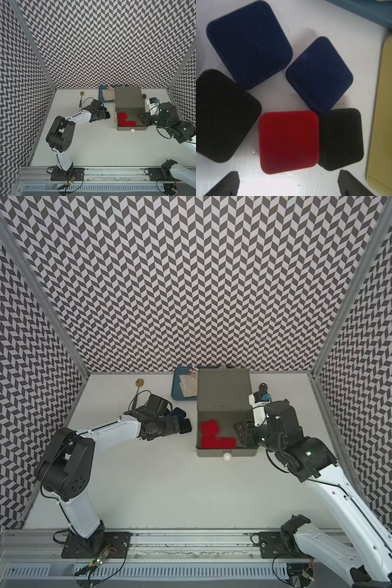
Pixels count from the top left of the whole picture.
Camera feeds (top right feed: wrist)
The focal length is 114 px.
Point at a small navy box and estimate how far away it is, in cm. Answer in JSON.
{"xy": [320, 74], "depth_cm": 12.9}
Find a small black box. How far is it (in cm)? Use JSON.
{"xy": [340, 139], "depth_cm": 13.8}
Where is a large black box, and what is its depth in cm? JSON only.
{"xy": [212, 116], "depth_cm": 9.9}
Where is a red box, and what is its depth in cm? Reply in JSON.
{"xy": [288, 141], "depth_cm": 11.5}
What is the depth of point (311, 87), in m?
0.127
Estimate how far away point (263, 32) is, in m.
0.111
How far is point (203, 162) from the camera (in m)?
0.113
